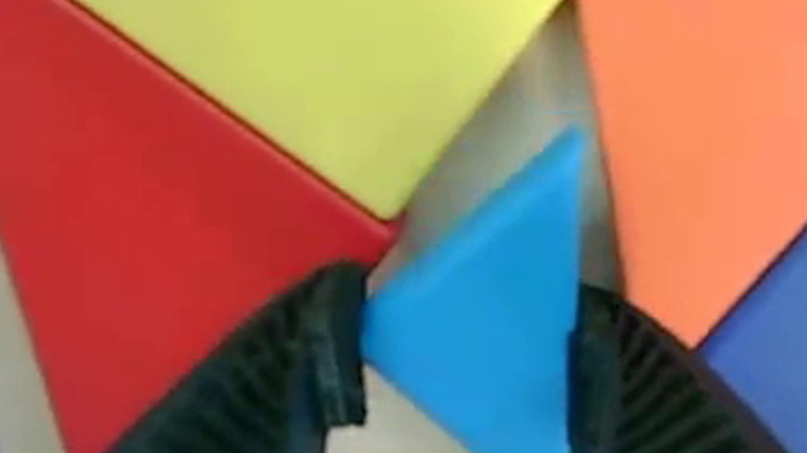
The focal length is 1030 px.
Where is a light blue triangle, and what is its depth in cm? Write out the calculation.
Position in the image: (470, 327)
Opposite edges: (367, 316), (571, 325)
Size in the image = √((571 − 367)² + (325 − 316)²) = 204 px
Actual size ≈ 2.2 cm
Depth = focal length × actual size ÷ size in the image = 1030 × 2.2 ÷ 204 = 11.1 cm
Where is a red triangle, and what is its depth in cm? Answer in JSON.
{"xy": [152, 219], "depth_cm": 11.8}
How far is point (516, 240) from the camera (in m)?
0.110
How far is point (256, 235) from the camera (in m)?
0.118
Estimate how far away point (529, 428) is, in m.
0.117
